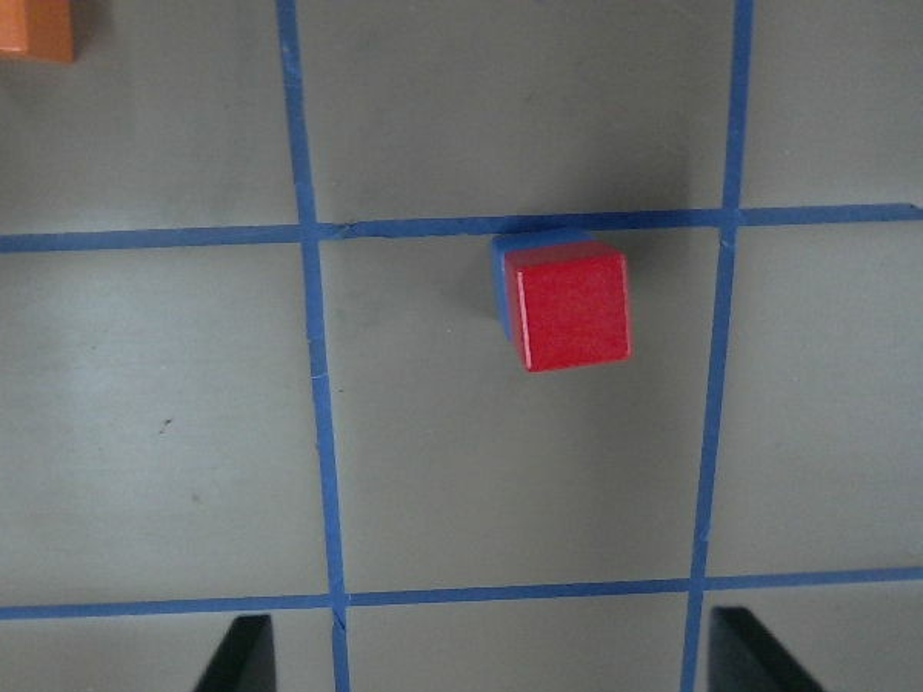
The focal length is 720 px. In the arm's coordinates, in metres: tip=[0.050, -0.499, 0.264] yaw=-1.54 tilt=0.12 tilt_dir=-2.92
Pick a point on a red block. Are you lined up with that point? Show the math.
Red block: at (569, 288)
Going straight down, the gripper lands at: (443, 362)
Gap right in the picture ≈ 0.054 m
Gap up in the picture ≈ 0.054 m
Picture right, in the arm's axes = (cos(yaw), sin(yaw)) = (cos(-1.54), sin(-1.54)) = (0.031, -1.000)
Picture up, in the arm's axes = (-sin(yaw), cos(yaw)) = (1.000, 0.031)
Move = gap right × picture right + gap up × picture up = 0.054 × (0.031, -1.000) + 0.054 × (1.000, 0.031) = (0.056, -0.052) m
Target = tip + move = (0.050, -0.499) + (0.056, -0.052) = (0.106, -0.551) m
Length of the move = √(0.056² + (-0.052)²) = 0.076 m
Lined up (within 0.02 m)? 0.076 ≥ 0.02, so no
